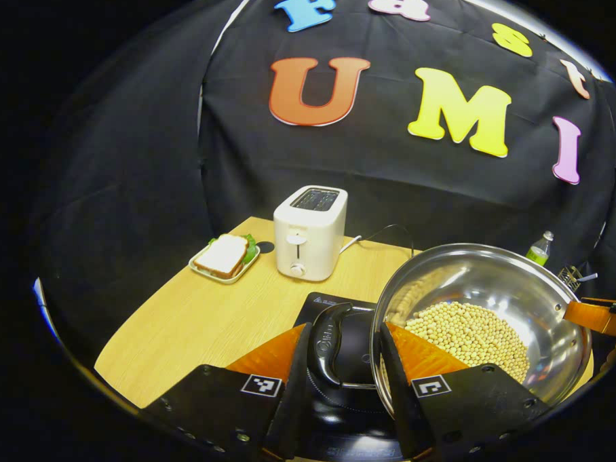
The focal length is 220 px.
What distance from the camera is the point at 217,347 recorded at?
0.872ft

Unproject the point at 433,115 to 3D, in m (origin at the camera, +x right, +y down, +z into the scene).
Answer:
(0.330, -0.375, 0.448)

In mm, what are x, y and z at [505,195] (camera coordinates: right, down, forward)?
(608, -134, 459)

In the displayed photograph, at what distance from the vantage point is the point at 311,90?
51.3cm

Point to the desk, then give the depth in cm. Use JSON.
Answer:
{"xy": [205, 317], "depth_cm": 31.6}

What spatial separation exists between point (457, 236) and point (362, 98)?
0.568 meters

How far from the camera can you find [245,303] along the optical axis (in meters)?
0.357

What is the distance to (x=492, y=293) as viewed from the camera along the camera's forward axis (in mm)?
185

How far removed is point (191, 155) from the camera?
62.3cm

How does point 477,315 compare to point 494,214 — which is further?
point 494,214

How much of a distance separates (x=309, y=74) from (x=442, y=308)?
71.5 cm

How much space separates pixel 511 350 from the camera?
0.384ft

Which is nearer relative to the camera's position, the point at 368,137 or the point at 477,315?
the point at 477,315

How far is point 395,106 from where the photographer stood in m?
0.472

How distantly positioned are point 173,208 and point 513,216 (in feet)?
3.755

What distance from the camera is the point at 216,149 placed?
2.126 ft

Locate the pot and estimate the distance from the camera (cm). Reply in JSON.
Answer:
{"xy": [497, 291], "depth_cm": 18.2}

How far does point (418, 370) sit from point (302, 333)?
3.03 inches

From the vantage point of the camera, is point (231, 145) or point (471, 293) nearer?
point (471, 293)
